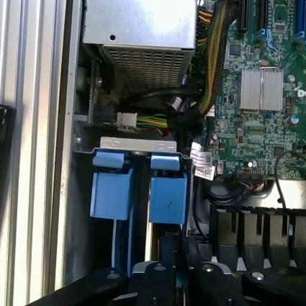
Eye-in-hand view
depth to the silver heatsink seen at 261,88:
0.292 meters
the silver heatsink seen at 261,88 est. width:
0.043 meters
